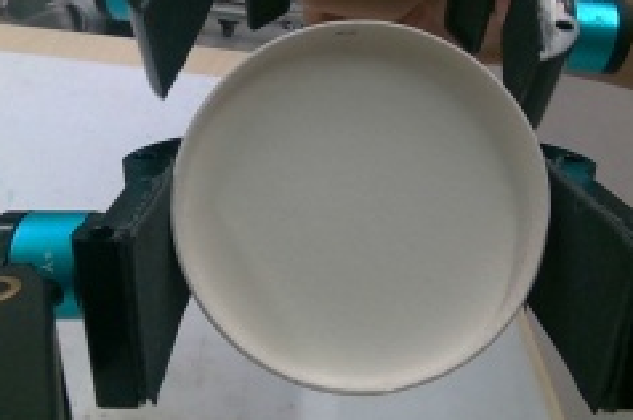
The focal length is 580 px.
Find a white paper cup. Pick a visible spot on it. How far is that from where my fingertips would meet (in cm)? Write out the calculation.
Where the fingertips would meet: at (350, 213), depth ~ 11.4 cm
White paper cup: at (360, 195), depth ~ 8.9 cm
Ahead = object depth - fingertip depth = 8.9 - 11.4 = -2.5 cm
Right of the fingertips ~ 0.0 cm
Down from the fingertips ~ -0.4 cm
Distance = sqrt(ahead**2 + right**2 + down**2) = sqrt((-2.5)**2 + 0.0**2 + (-0.4)**2) = 2.5 cm
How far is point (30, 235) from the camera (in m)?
0.082
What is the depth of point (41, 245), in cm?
8.1
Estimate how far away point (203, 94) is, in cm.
50.4
